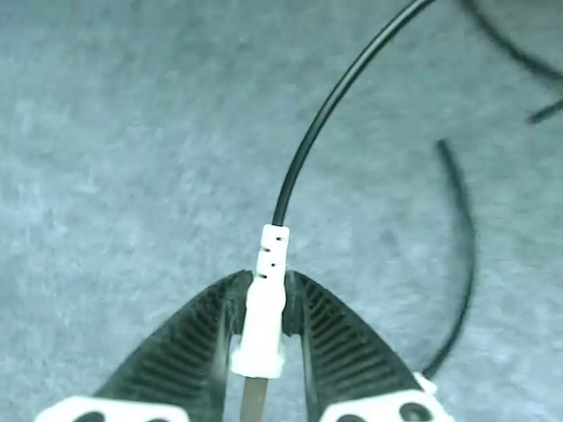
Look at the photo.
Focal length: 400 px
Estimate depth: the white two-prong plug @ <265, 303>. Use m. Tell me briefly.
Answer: Along the camera's viewing axis, the white two-prong plug @ <265, 303> is 0.114m out.
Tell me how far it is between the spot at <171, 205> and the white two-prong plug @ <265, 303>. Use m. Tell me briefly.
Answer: The distance separating the spot at <171, 205> and the white two-prong plug @ <265, 303> is roughly 0.123m.
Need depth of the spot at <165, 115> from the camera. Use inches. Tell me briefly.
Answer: The range from the camera to the spot at <165, 115> is 8.8in.
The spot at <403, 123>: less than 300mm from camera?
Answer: yep
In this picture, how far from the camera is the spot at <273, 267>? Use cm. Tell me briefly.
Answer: From the lens, the spot at <273, 267> is about 12.1cm away.
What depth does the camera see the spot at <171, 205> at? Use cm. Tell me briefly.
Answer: The distance from the camera to the spot at <171, 205> is 21.8cm.
